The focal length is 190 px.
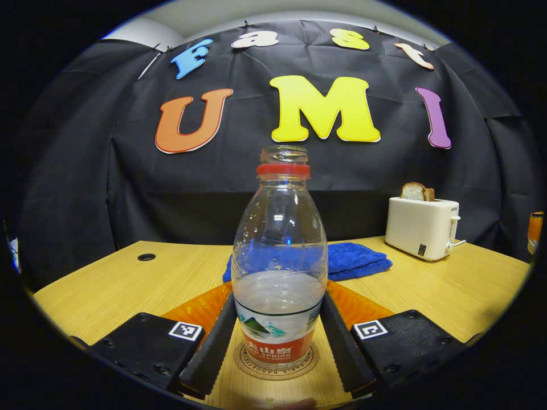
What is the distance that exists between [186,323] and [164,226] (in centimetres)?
57.9

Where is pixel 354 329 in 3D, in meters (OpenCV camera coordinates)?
(0.037, 0.066, 0.060)

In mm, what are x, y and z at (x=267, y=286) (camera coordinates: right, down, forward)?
(-4, 49, 88)

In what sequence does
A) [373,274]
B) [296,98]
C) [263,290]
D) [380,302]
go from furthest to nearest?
[296,98] → [373,274] → [380,302] → [263,290]

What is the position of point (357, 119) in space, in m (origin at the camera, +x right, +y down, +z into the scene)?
(0.266, -0.316, 0.481)

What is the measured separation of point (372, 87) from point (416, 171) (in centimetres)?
38.4

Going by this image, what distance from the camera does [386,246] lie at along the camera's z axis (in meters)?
0.430

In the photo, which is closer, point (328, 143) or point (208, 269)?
point (208, 269)

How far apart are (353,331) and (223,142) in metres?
0.568

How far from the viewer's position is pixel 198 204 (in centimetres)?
52.4

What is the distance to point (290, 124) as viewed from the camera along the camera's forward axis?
49.8 centimetres

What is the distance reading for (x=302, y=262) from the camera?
0.301 ft

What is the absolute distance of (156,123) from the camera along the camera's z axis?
524 millimetres

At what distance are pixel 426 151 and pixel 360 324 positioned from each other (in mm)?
710

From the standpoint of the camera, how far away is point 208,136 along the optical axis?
0.516 meters

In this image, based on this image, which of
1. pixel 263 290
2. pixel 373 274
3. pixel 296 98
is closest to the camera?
pixel 263 290

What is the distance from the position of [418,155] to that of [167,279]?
82.5 centimetres

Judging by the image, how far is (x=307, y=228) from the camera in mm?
96

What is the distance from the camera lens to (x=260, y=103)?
0.508 m

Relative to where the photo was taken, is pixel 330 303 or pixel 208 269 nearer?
pixel 330 303

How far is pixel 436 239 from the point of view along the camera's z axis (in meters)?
0.269

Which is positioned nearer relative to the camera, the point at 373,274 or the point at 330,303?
the point at 330,303

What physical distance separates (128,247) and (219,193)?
0.374 metres
